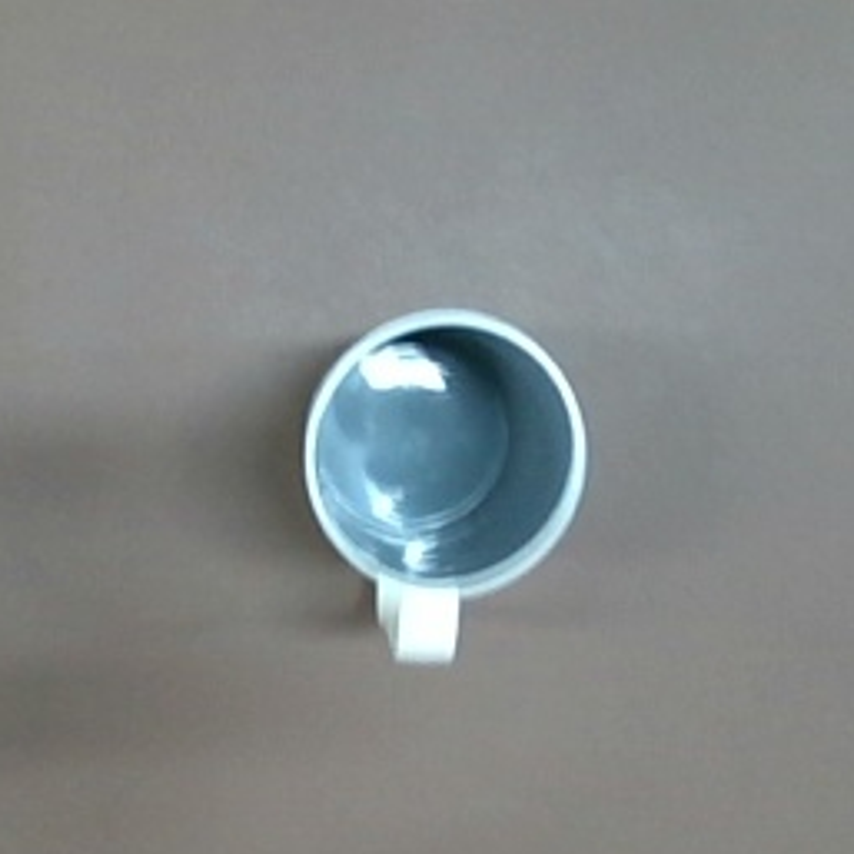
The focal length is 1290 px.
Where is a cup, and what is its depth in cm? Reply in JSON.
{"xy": [440, 430], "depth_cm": 46.1}
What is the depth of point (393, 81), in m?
0.45
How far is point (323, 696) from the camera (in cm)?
47.9
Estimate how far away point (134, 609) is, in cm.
47.4
